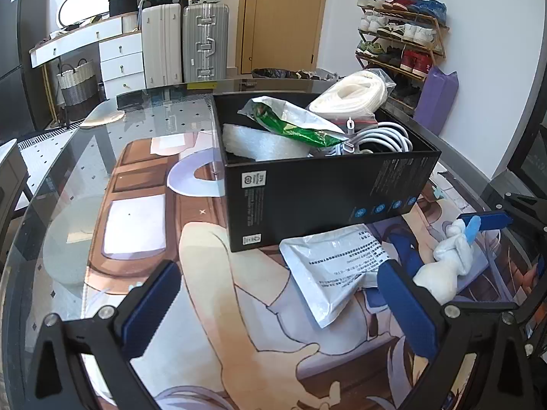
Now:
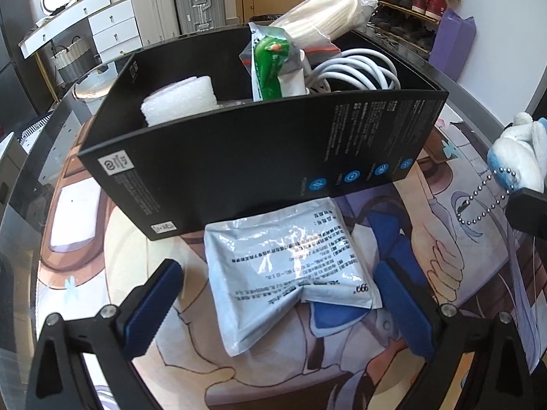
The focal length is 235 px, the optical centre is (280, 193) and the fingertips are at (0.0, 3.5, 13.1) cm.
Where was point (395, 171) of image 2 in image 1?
[404, 206]
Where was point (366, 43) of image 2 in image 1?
[387, 116]
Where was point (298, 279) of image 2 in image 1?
[355, 274]
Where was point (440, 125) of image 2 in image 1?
[430, 175]
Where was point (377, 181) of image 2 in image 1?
[393, 213]
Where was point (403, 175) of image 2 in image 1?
[408, 209]
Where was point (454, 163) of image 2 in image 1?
[442, 202]
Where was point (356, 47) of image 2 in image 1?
[385, 121]
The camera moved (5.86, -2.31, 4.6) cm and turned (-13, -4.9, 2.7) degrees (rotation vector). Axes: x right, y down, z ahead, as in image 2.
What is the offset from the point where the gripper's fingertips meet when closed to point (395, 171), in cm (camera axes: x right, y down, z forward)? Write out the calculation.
Same point in image 1: (404, 206)
Lens distortion: too large to triangulate
Estimated depth ≈ 14.0 cm
Right of the camera ≈ 7.5 cm
Down from the camera ≈ -1.4 cm
From the fingertips = (right, down, depth) - fingertips = (7.5, -1.4, 14.0) - (0.0, 3.5, 13.1) = (7.5, -4.9, 0.9) cm
Between the fingers? no
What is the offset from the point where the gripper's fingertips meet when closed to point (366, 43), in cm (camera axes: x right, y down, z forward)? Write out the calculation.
Same point in image 1: (387, 116)
Lens distortion: significant, but it mostly cancels in the depth
Without the rotation = (387, 116) rotated by (13, 4.9, -2.7) degrees = (421, 39)
Disparity in x = 421 - 366 = 55 px
Pixels from centre = 421 - 280 = 141 px
Depth = (focal length × move right - pixels from centre × move ahead) / disparity = (235 × 5.86 - 141 × 4.6) / 55 = (1377.1 - 648.6) / 55 = 728.5 / 55 = 13.2 cm
Right of the camera ≈ 6.1 cm
Down from the camera ≈ -10.5 cm
From the fingertips = (right, down, depth) - fingertips = (6.1, -10.5, 13.2) - (0.0, 3.5, 13.1) = (6.1, -14.0, 0.1) cm
Between the fingers? no
